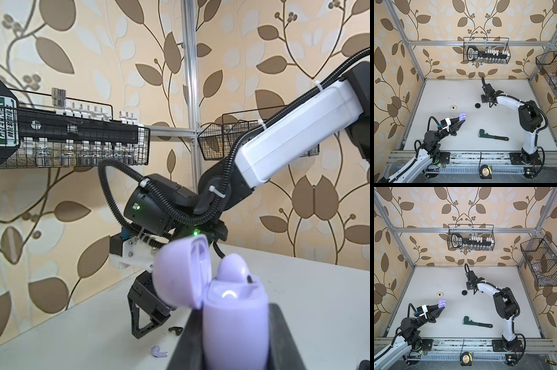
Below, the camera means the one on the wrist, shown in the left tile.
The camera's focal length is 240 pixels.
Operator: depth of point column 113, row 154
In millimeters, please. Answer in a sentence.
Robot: Point column 113, row 154 sits 580 mm from the camera.
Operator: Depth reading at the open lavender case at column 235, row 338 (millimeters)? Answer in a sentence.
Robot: The open lavender case at column 235, row 338 appears at a camera distance of 64 mm.
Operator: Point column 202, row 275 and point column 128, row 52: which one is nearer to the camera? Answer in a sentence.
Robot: Of point column 128, row 52 and point column 202, row 275, the one nearer the lens is point column 202, row 275.
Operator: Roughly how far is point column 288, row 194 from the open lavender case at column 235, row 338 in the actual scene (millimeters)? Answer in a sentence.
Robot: The direct distance between point column 288, row 194 and the open lavender case at column 235, row 338 works out to 795 mm.
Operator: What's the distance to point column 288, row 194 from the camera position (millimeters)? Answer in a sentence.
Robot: The image puts point column 288, row 194 at a depth of 780 mm.
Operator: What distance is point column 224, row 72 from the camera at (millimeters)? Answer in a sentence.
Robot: The depth at point column 224, row 72 is 892 mm.
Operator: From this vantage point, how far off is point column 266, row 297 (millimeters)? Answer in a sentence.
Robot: The z-distance from the camera to point column 266, row 297 is 70 mm.
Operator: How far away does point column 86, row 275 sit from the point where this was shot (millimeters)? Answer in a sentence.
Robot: Point column 86, row 275 has a depth from the camera of 717 mm.
